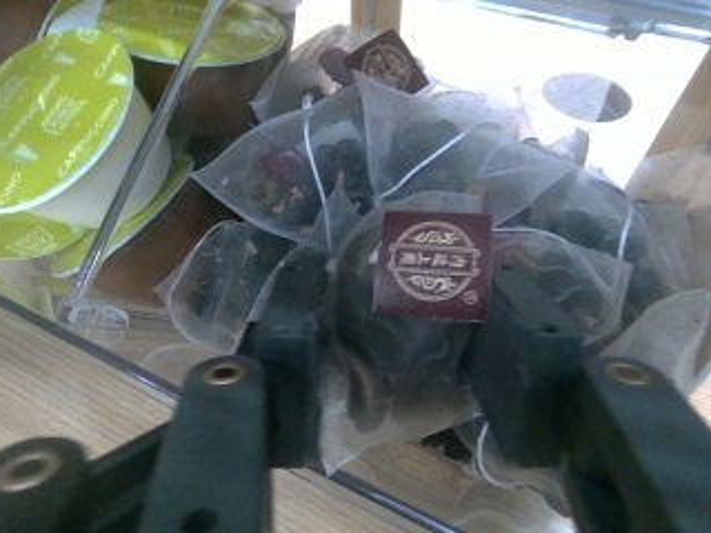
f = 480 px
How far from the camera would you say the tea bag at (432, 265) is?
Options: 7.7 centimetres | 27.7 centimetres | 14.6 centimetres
7.7 centimetres
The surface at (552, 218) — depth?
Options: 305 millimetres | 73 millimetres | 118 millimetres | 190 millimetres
118 millimetres
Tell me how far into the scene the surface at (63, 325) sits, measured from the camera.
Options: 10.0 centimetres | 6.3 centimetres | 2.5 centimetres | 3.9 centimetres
10.0 centimetres
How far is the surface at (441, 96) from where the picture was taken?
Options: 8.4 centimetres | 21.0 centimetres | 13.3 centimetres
13.3 centimetres
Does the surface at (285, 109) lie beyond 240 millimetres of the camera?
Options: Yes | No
No
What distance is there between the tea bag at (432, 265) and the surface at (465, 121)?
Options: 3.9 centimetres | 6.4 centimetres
6.4 centimetres
